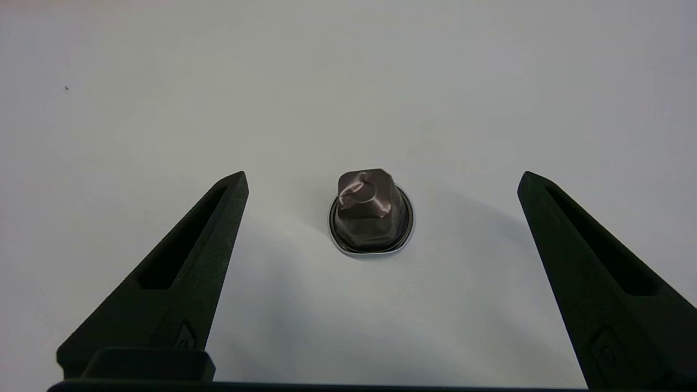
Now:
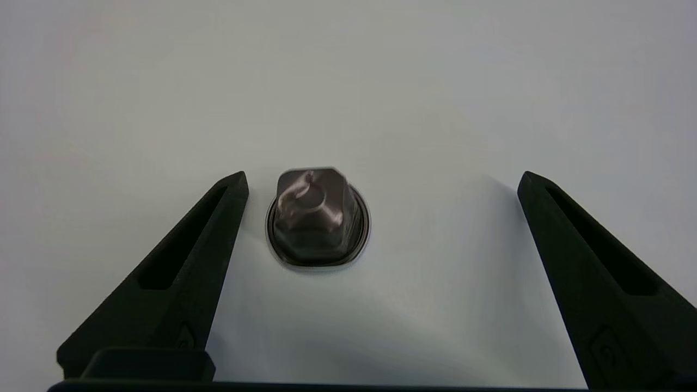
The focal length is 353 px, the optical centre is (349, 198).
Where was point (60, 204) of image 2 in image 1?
[170, 212]
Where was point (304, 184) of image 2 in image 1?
[359, 182]
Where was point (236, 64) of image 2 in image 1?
[295, 94]
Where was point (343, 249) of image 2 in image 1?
[392, 235]
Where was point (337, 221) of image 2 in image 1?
[386, 210]
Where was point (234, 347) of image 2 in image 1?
[307, 318]
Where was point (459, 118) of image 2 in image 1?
[489, 123]
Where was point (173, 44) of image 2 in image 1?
[245, 83]
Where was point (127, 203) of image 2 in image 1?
hidden
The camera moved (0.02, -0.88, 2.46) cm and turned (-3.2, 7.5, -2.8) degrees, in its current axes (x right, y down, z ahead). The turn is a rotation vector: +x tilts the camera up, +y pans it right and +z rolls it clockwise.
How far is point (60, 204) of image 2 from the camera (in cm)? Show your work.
In image 1: (170, 212)
Lens distortion: small
Corrected for the turn = (170, 212) rotated by (3.2, -7.5, 2.8) degrees = (107, 182)
Disparity in x = 107 − 60 = 47 px
Pixels from centre = 107 − 349 = -242 px
Depth = (focal length × move right − pixels from centre × move ahead) ÷ disparity = (353 × 0.02 − (-242) × 2.46) ÷ 47 = (7.06 − (-595.32)) ÷ 47 = 602.38 ÷ 47 = 12.8 cm
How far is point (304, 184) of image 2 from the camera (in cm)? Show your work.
In image 1: (359, 182)
Lens distortion: small
Corrected for the turn = (359, 182) rotated by (3.2, -7.5, 2.8) degrees = (314, 161)
Disparity in y = 161 − 184 = -23 px
Pixels from centre = 161 − 198 = -37 px
Depth = (focal length × move down − pixels from centre × move ahead) ÷ disparity = (353 × (-0.88) − (-37) × 2.46) ÷ (-23) = (-310.64 − (-91.02)) ÷ (-23) = -219.62 ÷ (-23) = 9.5 cm
